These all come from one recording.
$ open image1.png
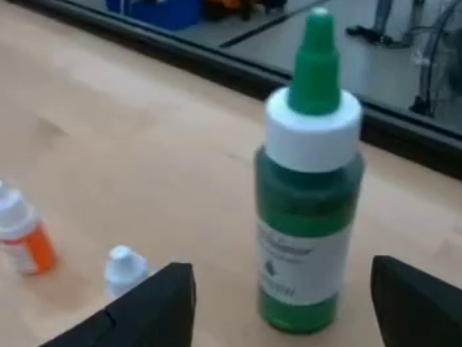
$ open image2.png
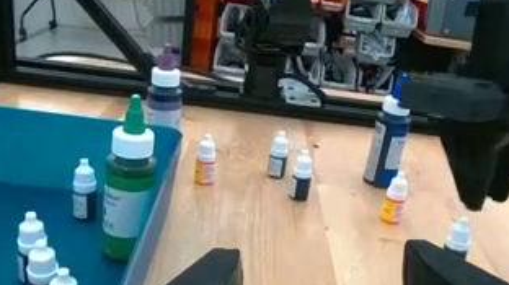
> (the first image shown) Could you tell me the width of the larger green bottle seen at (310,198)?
34 millimetres.
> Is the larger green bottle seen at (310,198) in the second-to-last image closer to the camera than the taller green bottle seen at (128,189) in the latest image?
Yes.
